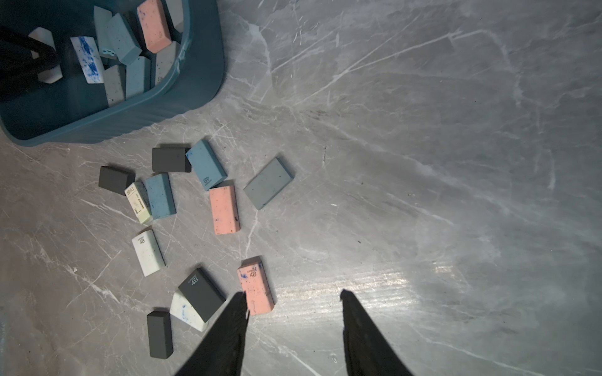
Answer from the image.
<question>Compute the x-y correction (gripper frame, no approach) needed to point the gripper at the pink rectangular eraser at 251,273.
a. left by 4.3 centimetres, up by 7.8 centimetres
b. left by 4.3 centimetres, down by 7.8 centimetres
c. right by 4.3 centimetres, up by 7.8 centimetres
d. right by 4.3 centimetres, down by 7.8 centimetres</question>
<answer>b.</answer>
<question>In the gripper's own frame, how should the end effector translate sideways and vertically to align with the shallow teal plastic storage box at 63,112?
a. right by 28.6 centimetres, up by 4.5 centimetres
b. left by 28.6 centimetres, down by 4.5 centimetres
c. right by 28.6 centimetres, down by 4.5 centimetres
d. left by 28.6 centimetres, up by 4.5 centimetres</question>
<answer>d.</answer>
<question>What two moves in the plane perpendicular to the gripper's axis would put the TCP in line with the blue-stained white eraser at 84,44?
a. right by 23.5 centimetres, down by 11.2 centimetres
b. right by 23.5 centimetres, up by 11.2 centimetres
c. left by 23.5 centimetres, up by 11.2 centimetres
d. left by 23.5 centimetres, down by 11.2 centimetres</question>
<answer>c.</answer>
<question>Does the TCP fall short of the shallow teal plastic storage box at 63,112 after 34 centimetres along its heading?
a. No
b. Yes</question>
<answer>a.</answer>
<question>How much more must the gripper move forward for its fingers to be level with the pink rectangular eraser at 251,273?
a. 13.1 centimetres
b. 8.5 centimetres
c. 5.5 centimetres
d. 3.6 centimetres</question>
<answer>b.</answer>
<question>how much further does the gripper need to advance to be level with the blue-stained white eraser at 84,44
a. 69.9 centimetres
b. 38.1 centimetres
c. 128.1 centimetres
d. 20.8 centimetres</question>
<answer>d.</answer>
